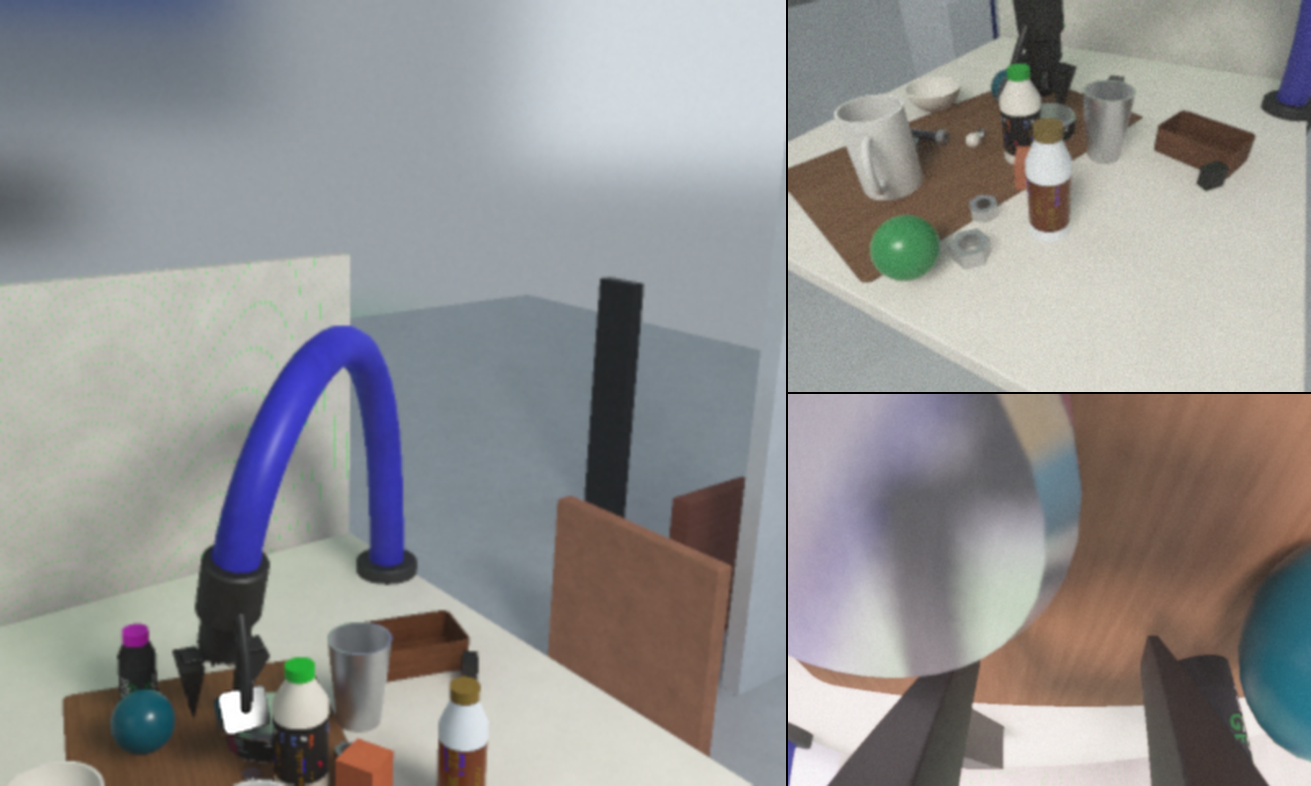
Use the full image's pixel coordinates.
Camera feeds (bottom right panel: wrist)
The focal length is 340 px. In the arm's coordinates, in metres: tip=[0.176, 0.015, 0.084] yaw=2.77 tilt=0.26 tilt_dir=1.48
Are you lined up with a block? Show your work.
Block: at (985, 743)
Where the gripper would land: (1057, 596)
Gap right in the picture ≈ -0.049 m
Gap up in the picture ≈ -0.124 m
Picture right, in the arm's axes = (cos(yaw), sin(yaw)) = (cos(2.77), sin(2.77)) = (-0.932, 0.363)
Picture up, in the arm's axes = (-sin(yaw), cos(yaw)) = (-0.363, -0.932)
Move = gap right * picture right + gap up * picture up = -0.049 * (-0.932, 0.363) + (-0.124) * (-0.363, -0.932) = (0.091, 0.098) m
Target = tip + move = (0.176, 0.015) + (0.091, 0.098) = (0.267, 0.113) m
Distance to move = sqrt(0.091^2 + 0.098^2) = 0.134 m
Lined up (within 0.02 m)? 0.134 >= 0.02, so no
